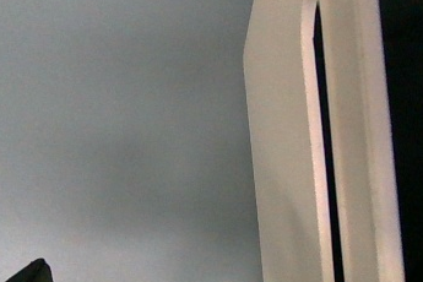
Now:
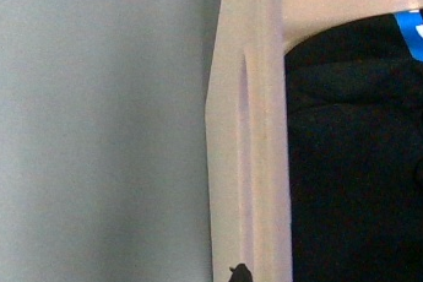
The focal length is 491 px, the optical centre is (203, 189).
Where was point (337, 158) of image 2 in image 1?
hidden
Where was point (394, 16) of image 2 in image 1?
out of view
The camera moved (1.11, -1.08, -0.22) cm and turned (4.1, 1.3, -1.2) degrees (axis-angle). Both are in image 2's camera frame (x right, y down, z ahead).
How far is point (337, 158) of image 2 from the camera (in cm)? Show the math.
Match in image 1: hidden, so can't triangulate
Depth ≈ 24.0 cm
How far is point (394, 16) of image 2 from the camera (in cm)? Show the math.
Match in image 1: out of view, so can't triangulate
Depth ≈ 26.0 cm
